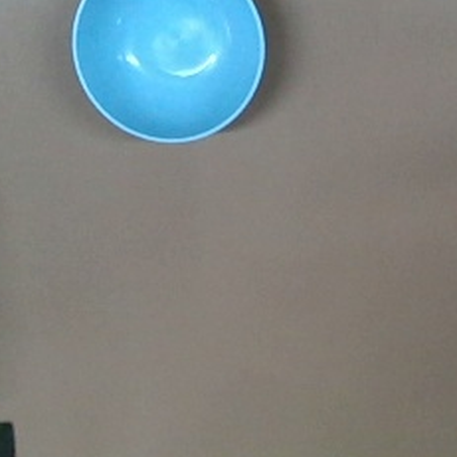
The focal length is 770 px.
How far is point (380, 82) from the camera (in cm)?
59.8
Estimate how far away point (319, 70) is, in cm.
59.6
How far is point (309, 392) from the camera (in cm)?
67.6
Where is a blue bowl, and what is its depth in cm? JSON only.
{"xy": [169, 44], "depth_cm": 58.6}
